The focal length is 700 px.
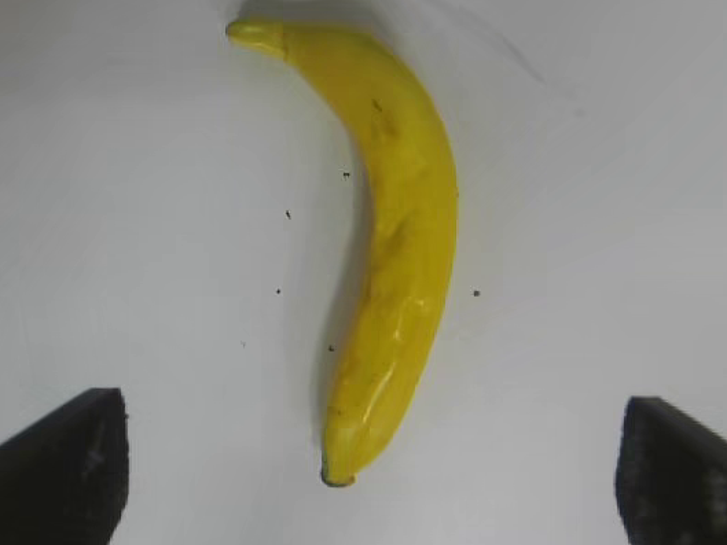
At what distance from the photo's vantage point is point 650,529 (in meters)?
0.111

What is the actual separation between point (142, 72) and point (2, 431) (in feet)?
0.487

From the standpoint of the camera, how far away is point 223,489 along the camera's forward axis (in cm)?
28.8

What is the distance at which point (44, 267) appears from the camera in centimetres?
27.4

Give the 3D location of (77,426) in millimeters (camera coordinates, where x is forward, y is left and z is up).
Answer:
(103, 41, -22)

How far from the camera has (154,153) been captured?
0.275m

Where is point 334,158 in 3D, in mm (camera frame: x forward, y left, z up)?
(281, 12, 46)

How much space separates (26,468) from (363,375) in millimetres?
179

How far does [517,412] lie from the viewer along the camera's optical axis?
297mm

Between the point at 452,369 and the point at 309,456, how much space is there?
0.068 meters

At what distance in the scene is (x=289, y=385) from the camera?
0.287 meters

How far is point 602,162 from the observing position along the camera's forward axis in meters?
0.292

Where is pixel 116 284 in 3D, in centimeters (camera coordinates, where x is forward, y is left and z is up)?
(27.7, 9.6, -0.5)

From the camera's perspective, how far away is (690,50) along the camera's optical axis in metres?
0.291

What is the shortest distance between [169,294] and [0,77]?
102 mm

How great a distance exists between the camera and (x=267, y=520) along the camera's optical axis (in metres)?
0.291

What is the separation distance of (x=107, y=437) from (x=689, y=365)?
26.2cm

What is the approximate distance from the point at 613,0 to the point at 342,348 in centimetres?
18.0
